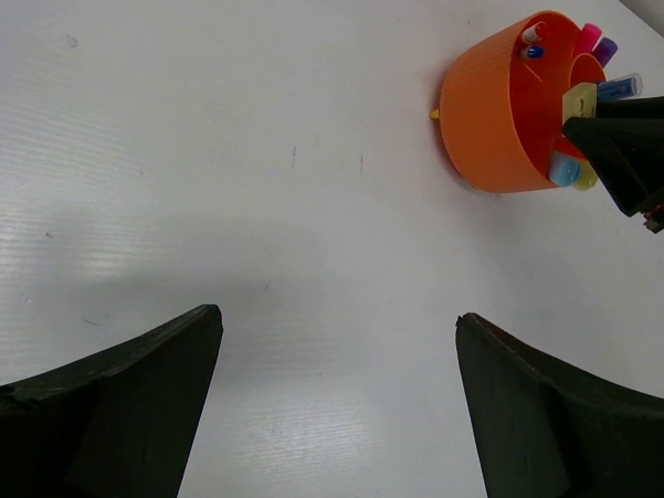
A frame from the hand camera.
- How far should you strafe to line up with the pot @ (492, 110), in cm?
- That's 11.6 centimetres to the right.
- How far must you still advance to be level with the pot @ (492, 110), in cm?
- About 23.8 centimetres, forward only.
